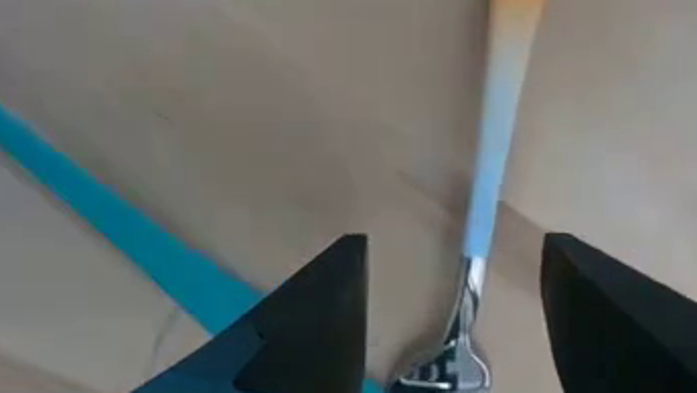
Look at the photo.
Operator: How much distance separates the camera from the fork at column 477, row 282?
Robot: 12.5 cm
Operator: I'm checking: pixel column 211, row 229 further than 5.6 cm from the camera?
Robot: Yes
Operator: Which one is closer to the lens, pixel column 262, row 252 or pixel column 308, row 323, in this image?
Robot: Pixel column 308, row 323
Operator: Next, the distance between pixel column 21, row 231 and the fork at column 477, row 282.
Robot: 8.0 cm
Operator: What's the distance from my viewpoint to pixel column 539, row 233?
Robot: 12.1 cm
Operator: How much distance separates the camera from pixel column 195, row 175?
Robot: 11.2 cm
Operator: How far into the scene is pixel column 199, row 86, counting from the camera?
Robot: 10.6 cm
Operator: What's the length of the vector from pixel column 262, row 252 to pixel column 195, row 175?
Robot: 1.8 cm
